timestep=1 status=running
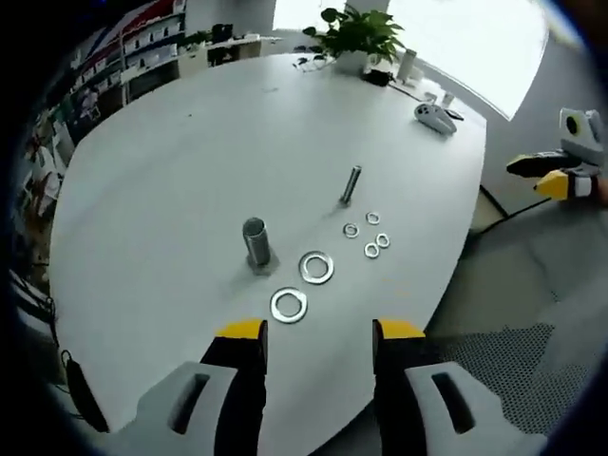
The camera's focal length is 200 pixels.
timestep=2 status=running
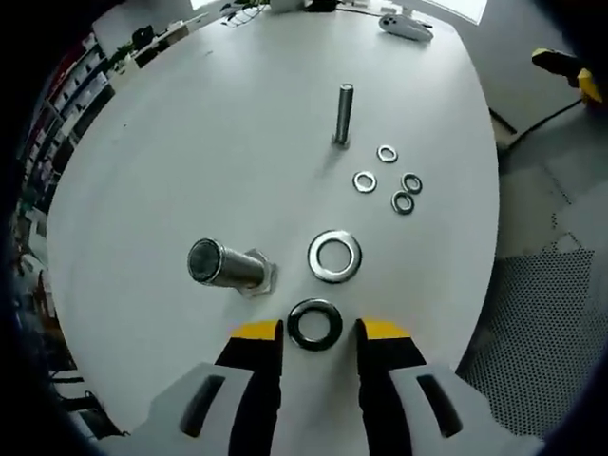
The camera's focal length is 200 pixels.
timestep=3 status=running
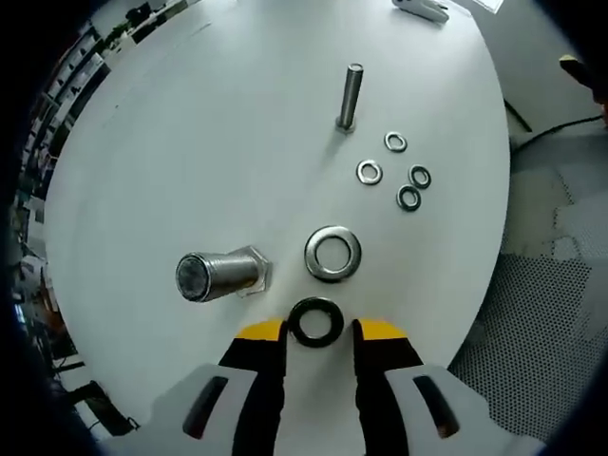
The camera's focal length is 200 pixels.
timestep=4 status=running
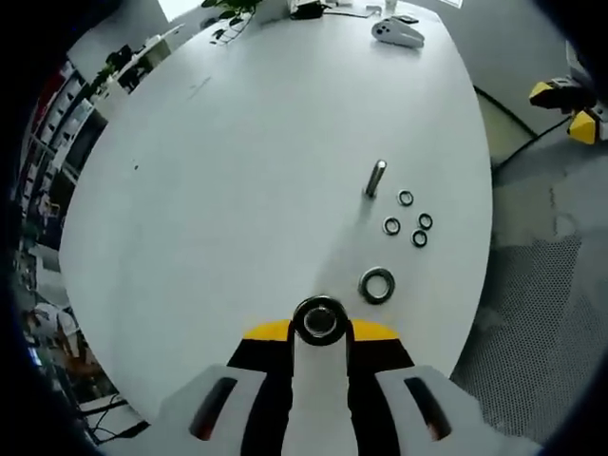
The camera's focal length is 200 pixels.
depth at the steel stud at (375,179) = 17.3 centimeters
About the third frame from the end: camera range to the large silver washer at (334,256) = 13.7 centimeters
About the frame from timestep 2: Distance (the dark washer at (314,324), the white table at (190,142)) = 21.7 centimeters
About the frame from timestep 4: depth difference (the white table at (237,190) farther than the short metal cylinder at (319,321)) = 10.4 centimeters
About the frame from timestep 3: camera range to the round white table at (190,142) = 14.5 centimeters
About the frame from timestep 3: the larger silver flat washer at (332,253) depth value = 13.0 centimeters
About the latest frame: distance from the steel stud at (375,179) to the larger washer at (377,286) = 10.4 centimeters
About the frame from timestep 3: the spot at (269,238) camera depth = 13.2 centimeters
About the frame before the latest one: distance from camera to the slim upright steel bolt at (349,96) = 10.4 centimeters
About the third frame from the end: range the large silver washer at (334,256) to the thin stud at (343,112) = 10.3 centimeters
